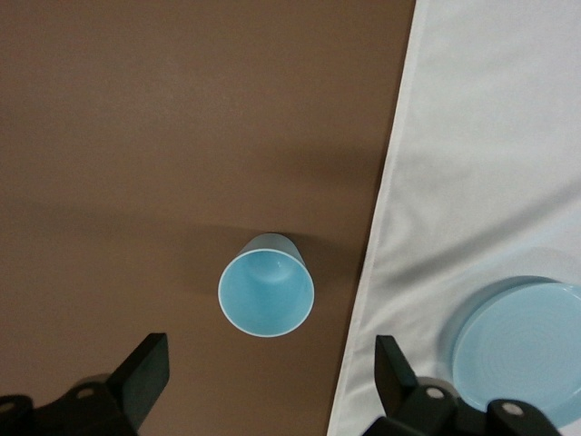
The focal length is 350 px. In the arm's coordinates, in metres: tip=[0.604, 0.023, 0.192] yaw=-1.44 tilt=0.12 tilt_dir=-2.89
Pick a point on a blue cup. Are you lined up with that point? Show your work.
Blue cup: pixel (265, 288)
Spot straight below the gripper: (280, 243)
Error right in the picture: about -0.016 m
Error up in the picture: about -0.046 m
Picture right, in the arm's axes = (cos(yaw), sin(yaw)) = (cos(-1.44), sin(-1.44)) = (0.130, -0.991)
Picture up, in the arm's axes = (-sin(yaw), cos(yaw)) = (0.991, 0.130)
Move = error right * picture right + error up * picture up = -0.016 * (0.130, -0.991) + (-0.046) * (0.991, 0.130) = (-0.048, 0.010) m
Target = tip + move = (0.604, 0.023) + (-0.048, 0.010) = (0.556, 0.033) m
Length of the move = sqrt((-0.048)^2 + 0.010^2) = 0.049 m
Lined up (within 0.02 m)? 0.049 >= 0.02, so no
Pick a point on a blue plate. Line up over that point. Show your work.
Blue plate: pixel (517, 349)
Spot straight below the gripper: (280, 243)
Error right in the picture: about 0.260 m
Error up in the picture: about -0.127 m
Picture right, in the arm's axes = (cos(yaw), sin(yaw)) = (cos(-1.44), sin(-1.44)) = (0.130, -0.991)
Picture up, in the arm's axes = (-sin(yaw), cos(yaw)) = (0.991, 0.130)
Move = error right * picture right + error up * picture up = 0.260 * (0.130, -0.991) + (-0.127) * (0.991, 0.130) = (-0.092, -0.274) m
Target = tip + move = (0.604, 0.023) + (-0.092, -0.274) = (0.512, -0.251) m
Length of the move = sqrt((-0.092)^2 + (-0.274)^2) = 0.289 m
Lined up before the move (within 0.02 m)? 0.289 >= 0.02, so no
